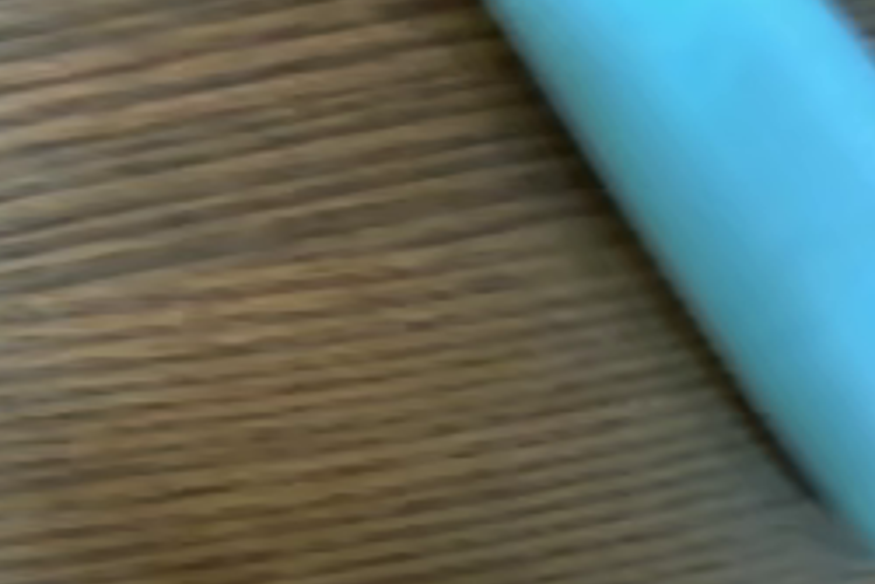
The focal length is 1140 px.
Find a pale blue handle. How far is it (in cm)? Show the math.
Location: (866, 288)
Edge pixels: (616, 198), (849, 25)
Span in the image = √((849 - 616)² + (198 - 25)²) = 290 px
True span ≈ 1.9 cm
Depth = focal length · true span / span in the image = 1140 · 1.9 / 290 = 7.5 cm
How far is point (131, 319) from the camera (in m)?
0.083
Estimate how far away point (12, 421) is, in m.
0.085
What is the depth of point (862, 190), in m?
0.075
